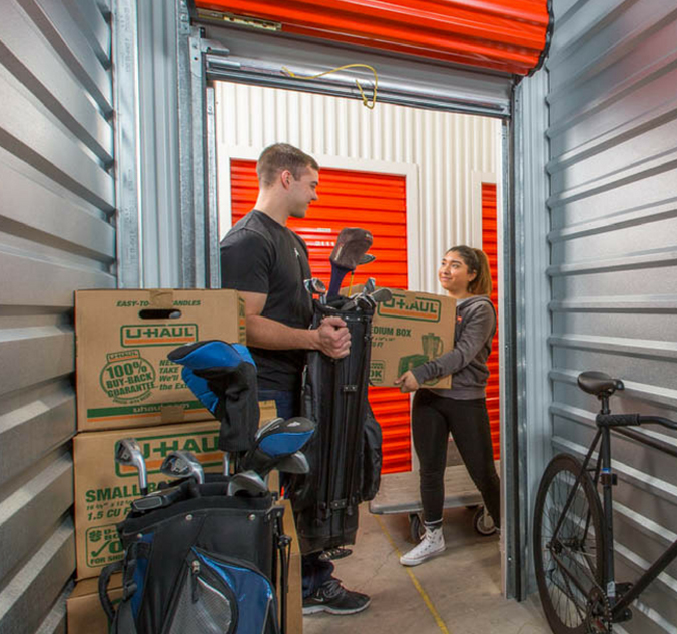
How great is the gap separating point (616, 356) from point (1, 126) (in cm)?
205

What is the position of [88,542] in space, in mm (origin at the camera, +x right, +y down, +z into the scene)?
(-654, 590, 1189)

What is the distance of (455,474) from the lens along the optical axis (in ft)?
10.7

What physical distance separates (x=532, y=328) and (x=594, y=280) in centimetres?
36

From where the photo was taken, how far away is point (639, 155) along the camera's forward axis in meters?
1.68

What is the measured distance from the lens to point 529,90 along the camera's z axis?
211cm

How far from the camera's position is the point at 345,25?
1653 mm

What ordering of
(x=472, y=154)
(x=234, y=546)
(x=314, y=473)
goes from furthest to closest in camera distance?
(x=472, y=154)
(x=314, y=473)
(x=234, y=546)

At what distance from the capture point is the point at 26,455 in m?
0.96

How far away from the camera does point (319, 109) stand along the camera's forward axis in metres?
3.50

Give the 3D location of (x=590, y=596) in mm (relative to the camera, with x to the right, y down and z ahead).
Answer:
(943, 1046, 1702)

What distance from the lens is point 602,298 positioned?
185cm

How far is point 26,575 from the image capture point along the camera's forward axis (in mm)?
937

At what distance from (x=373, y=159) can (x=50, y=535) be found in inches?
129

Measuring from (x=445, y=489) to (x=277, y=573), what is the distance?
6.49 ft

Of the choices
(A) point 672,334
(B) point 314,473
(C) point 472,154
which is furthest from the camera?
(C) point 472,154

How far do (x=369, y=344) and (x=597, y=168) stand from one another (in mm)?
1192

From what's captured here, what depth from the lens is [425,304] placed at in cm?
236

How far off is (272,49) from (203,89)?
32 cm

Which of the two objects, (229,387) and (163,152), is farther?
(163,152)

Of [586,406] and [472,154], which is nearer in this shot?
[586,406]

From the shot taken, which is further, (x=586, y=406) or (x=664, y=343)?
(x=586, y=406)

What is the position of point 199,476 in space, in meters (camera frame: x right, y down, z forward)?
(-0.32, 0.37, 1.05)
